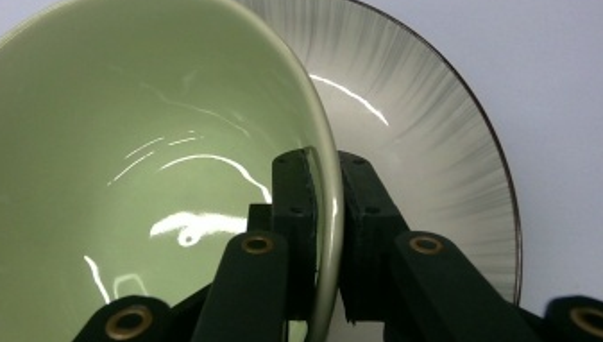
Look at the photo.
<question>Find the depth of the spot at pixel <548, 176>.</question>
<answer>approx. 5.1 inches</answer>
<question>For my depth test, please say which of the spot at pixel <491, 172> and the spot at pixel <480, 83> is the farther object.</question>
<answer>the spot at pixel <480, 83></answer>
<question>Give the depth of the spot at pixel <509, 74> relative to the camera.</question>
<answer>approx. 5.6 inches</answer>
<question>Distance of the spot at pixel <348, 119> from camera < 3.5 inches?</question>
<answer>no</answer>
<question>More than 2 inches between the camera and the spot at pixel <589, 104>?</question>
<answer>yes</answer>
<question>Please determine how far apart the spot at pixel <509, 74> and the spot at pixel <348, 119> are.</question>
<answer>approx. 2.4 inches</answer>
